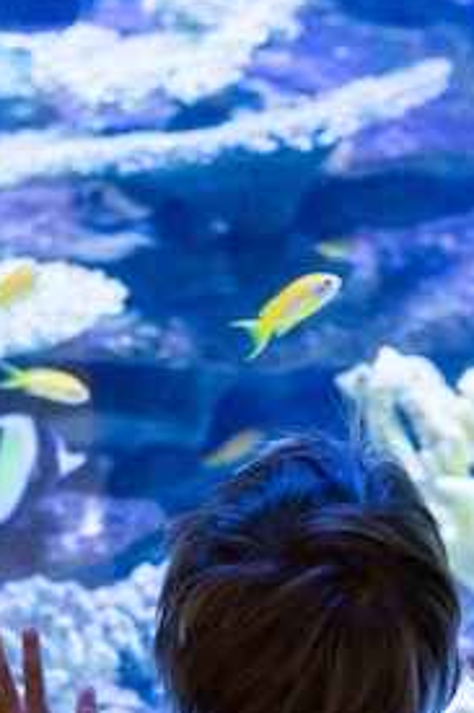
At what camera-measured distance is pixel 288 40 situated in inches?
263

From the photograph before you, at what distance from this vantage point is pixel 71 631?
414cm

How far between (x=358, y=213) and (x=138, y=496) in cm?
186

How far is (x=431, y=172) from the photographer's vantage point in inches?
246

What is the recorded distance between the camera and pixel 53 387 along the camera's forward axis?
4193 mm

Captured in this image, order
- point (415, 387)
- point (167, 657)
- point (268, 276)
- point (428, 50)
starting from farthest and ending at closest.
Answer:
point (428, 50) → point (268, 276) → point (415, 387) → point (167, 657)

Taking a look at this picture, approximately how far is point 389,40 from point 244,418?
2.53m

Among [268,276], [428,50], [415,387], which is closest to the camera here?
[415,387]

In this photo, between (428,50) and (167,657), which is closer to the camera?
(167,657)

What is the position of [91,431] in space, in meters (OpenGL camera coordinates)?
(-0.53, -0.28, -4.79)

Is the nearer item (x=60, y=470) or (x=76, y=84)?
(x=60, y=470)

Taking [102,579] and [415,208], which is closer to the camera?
[102,579]

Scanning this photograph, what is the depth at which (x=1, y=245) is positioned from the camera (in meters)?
5.22

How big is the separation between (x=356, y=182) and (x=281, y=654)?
5.09 metres

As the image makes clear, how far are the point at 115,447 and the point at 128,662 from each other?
1.00 m

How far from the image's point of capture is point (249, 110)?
6.14m

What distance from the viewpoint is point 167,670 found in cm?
106

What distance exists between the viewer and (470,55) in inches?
275

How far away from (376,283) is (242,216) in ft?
2.33

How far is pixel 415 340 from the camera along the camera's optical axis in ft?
19.2

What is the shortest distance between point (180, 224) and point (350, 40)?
2.06 metres

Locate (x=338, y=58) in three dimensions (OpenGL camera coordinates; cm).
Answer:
(52, 151, -679)

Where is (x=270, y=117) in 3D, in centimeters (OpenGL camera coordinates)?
(15, 100, -564)
